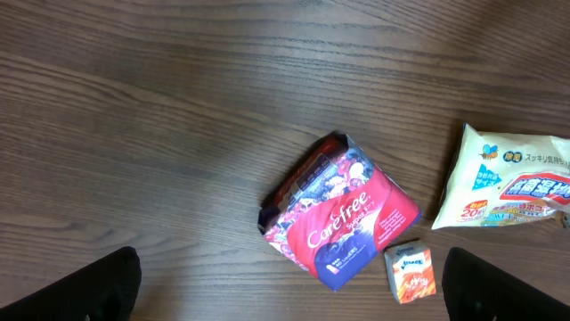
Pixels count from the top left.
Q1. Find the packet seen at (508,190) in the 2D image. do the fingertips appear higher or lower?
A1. lower

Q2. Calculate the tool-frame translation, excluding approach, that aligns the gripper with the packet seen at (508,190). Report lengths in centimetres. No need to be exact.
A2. right 25 centimetres, down 10 centimetres

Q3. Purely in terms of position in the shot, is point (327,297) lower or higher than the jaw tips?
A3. lower

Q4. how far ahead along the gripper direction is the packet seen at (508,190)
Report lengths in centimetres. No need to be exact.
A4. 20 centimetres

